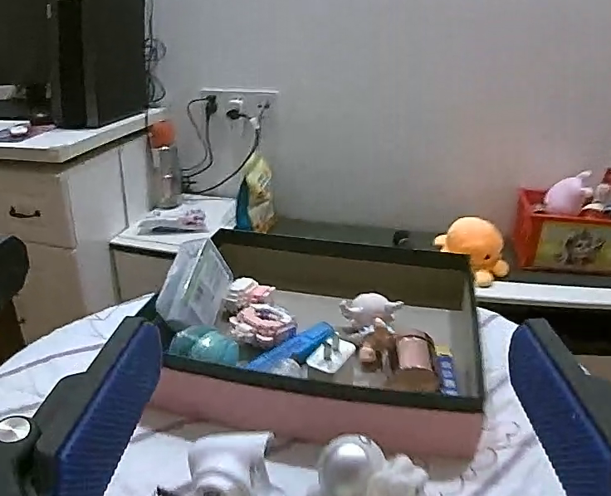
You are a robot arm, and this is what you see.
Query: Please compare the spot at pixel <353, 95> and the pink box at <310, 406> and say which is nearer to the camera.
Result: The pink box at <310, 406>
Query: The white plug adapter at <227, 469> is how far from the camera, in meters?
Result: 0.28 meters
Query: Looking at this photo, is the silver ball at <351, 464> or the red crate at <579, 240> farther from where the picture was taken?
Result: The red crate
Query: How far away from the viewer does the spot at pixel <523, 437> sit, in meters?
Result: 0.35 meters
